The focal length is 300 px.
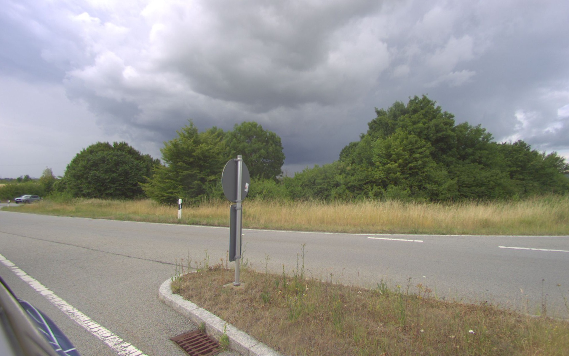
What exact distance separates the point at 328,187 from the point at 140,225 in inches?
569

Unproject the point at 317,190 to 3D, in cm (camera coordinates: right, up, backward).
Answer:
(291, -102, -2296)

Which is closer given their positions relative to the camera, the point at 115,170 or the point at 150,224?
the point at 150,224

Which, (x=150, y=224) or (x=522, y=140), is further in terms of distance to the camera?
(x=522, y=140)

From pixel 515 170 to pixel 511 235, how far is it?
26010mm

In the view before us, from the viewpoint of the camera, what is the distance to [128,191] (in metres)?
34.9

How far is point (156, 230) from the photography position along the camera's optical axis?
10.8 metres

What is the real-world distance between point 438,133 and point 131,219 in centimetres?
2392

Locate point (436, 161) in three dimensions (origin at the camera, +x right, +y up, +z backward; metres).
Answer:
(13.41, 1.30, -25.29)

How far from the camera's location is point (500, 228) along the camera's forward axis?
473 inches

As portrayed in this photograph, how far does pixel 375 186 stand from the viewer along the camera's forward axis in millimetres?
20911

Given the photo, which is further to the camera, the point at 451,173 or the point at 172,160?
the point at 451,173

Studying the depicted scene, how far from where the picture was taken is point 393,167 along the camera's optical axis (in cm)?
2275

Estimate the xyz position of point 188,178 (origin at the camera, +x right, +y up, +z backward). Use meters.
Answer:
(-7.11, -0.08, -22.95)

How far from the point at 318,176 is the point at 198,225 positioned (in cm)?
1354

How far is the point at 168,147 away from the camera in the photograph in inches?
855

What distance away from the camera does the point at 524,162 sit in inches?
1170

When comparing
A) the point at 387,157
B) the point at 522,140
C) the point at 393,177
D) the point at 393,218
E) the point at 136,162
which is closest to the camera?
the point at 393,218

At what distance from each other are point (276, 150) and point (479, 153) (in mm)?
17820

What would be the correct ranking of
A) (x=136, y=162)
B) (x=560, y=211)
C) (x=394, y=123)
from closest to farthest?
(x=560, y=211) → (x=394, y=123) → (x=136, y=162)

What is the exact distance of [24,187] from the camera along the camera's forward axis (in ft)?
210

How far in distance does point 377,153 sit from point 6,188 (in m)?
74.3

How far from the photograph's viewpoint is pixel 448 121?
1015 inches
